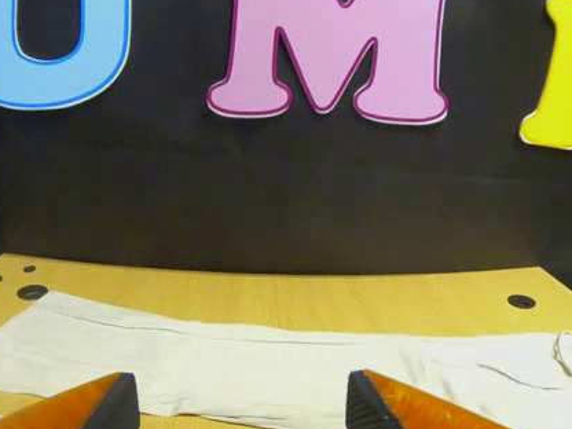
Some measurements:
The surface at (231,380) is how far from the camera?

Looking through the camera, the surface at (231,380) is about 48.9 cm away.

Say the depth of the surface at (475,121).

The surface at (475,121) has a depth from the camera of 59.7 cm.

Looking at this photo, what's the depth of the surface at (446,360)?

The surface at (446,360) is at a depth of 52.7 cm.

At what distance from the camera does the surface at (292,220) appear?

The surface at (292,220) is at a depth of 68.2 cm.

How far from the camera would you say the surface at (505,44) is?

The surface at (505,44) has a depth from the camera of 54.3 cm.

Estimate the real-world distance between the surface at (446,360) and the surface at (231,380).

The direct distance between the surface at (446,360) and the surface at (231,380) works out to 27.7 cm.

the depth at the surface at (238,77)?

From the lens, the surface at (238,77) is about 53.8 cm away.

